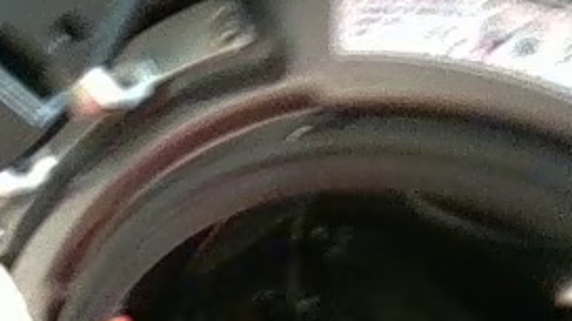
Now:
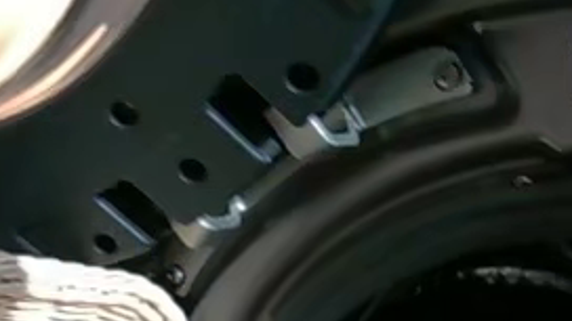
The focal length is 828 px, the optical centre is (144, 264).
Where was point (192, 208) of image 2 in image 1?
out of view
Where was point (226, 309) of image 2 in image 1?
[43, 265]
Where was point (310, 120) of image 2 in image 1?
[95, 72]
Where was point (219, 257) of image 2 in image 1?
[33, 213]
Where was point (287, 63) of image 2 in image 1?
[56, 14]
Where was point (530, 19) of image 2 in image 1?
out of view
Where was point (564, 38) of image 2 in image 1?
out of view
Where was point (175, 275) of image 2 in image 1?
out of view
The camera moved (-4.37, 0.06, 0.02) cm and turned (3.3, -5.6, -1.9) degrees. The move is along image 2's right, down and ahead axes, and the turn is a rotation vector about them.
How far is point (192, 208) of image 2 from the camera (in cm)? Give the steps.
In image 1: out of view, so can't triangulate
Estimated depth ≈ 30.2 cm
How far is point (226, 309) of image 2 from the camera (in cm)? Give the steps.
In image 1: (43, 265)
Lens distortion: small
With the camera's turn undone = (43, 265) rotated by (-3.3, 5.6, 1.9) degrees = (124, 311)
Disparity in x = 124 - 226 = -102 px
Pixels from centre = 124 - 144 = -20 px
Depth = (focal length * move right - pixels from centre * move ahead) / disparity = (828 * (-4.37) - (-20) * 0.02) / (-102) = (-3618.36 - (-0.4)) / (-102) = -3617.96 / (-102) = 35.5 cm
